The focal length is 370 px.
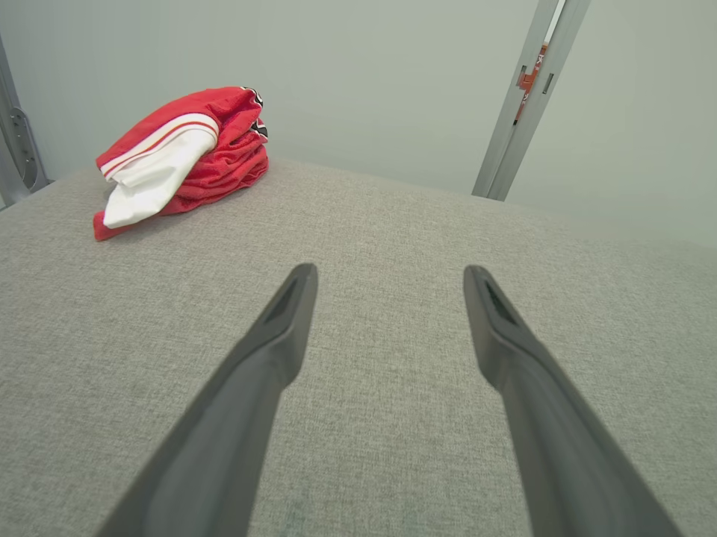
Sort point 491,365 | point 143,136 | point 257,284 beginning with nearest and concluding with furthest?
1. point 491,365
2. point 257,284
3. point 143,136

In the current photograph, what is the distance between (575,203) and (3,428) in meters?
0.878

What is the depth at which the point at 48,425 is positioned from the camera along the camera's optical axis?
17.3 cm

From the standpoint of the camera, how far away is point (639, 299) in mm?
304

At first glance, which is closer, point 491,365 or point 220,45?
point 491,365

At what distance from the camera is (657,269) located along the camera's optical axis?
357mm

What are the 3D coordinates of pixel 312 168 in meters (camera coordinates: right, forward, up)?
(-0.056, 0.443, 0.123)

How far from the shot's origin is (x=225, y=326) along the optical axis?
22.5cm

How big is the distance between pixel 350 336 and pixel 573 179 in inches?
27.45

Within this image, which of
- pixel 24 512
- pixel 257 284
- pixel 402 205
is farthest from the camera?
pixel 402 205

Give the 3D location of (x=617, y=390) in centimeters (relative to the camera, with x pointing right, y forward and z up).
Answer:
(16.7, 22.4, -7.9)

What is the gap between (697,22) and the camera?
531 millimetres

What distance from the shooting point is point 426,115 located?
678 mm

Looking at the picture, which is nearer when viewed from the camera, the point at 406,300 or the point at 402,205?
the point at 406,300

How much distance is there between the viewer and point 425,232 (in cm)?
33.9

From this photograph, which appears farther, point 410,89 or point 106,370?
point 410,89

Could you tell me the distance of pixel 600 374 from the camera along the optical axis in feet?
0.763

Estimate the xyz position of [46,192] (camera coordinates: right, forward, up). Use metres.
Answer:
(-0.286, 0.337, 0.070)

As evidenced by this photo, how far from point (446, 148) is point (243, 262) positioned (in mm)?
561

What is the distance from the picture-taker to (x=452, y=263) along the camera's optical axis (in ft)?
0.998

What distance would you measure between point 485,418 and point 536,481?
154 millimetres

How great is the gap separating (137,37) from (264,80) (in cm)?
24.1

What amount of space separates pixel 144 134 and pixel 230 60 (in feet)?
1.471
